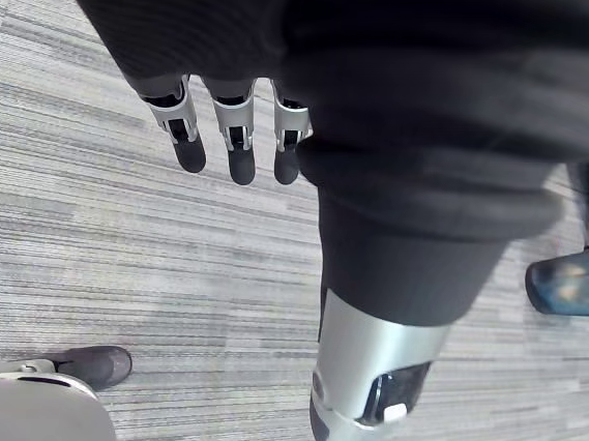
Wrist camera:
Give an estimate of the distance between pixel 224,300 and pixel 472,243.
[A] 310mm [B] 162mm [C] 592mm [D] 85mm
=> [C] 592mm
Pixel 421,325 to pixel 224,369, how far?
[A] 593mm [B] 329mm [C] 1069mm
=> [A] 593mm
What is the depth value of pixel 0,114?
[A] 243mm [B] 515mm
=> [B] 515mm
